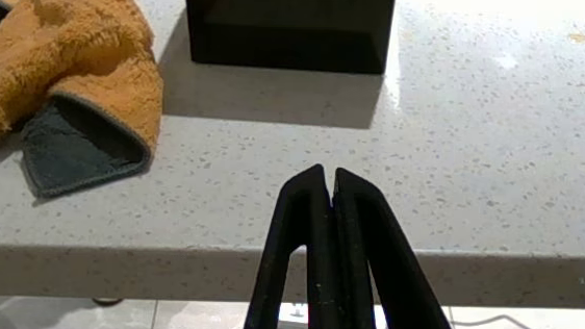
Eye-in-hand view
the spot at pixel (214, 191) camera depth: 363 mm
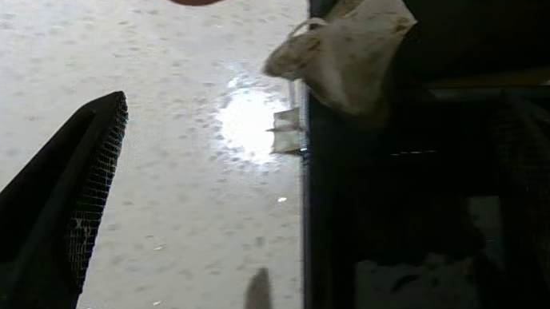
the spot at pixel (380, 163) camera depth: 222 mm
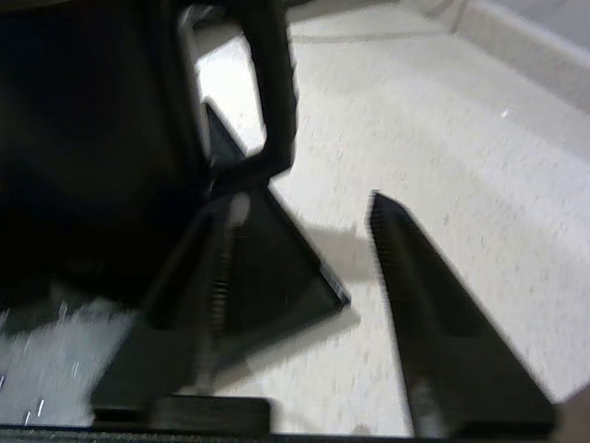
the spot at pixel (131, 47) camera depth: 161 mm
